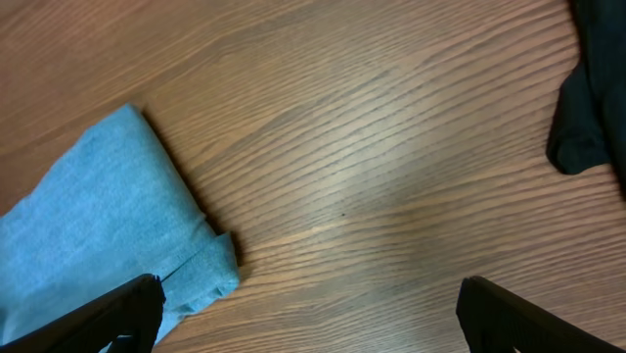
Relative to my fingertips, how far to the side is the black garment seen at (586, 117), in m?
0.219 meters right
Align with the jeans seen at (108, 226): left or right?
Left
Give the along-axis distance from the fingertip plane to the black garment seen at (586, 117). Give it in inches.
Roughly 6.9 inches
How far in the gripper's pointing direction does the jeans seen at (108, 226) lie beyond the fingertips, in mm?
Roughly 194 millimeters
